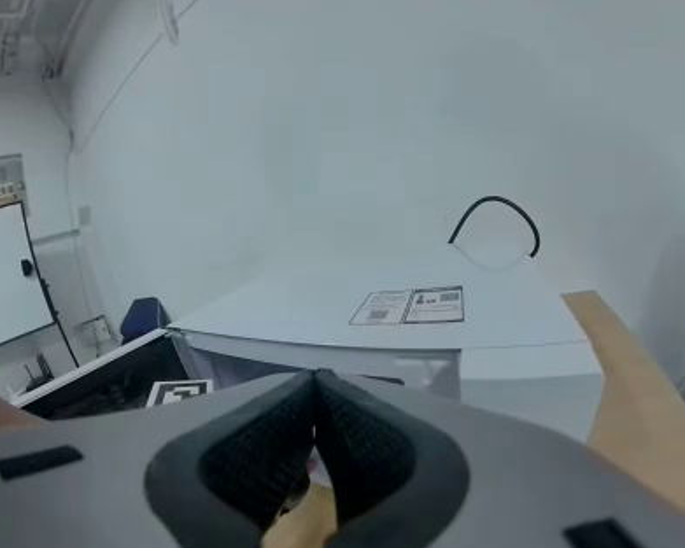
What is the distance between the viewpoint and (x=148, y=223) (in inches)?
43.64

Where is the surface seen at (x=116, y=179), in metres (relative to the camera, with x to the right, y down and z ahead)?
(-1.275, -0.498, 1.126)

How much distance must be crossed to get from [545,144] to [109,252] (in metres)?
2.226

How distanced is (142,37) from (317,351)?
5.195 ft

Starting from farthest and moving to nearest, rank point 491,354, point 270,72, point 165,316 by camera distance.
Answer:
point 165,316 > point 270,72 > point 491,354

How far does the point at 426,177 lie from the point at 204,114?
0.805m

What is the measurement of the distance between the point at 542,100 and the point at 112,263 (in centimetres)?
223.8

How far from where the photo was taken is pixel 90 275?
156.7cm

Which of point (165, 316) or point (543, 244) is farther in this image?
point (165, 316)

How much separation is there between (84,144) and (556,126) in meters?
2.451

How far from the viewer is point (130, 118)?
93.5cm

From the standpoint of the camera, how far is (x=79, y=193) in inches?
54.52

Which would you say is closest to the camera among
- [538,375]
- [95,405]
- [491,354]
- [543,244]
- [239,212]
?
[538,375]

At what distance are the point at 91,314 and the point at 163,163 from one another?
1569 mm

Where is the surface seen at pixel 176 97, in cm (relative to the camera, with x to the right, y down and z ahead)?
(-66.6, -69.6, 79.3)

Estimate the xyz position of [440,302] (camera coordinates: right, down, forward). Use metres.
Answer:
(0.080, 0.024, 0.212)

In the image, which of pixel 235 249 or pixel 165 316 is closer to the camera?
pixel 235 249

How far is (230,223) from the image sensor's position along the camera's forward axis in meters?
0.891

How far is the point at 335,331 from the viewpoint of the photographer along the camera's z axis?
206 mm

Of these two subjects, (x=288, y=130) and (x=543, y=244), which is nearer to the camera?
(x=543, y=244)

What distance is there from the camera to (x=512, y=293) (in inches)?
7.71

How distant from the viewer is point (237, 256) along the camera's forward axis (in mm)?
932

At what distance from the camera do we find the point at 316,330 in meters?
0.216
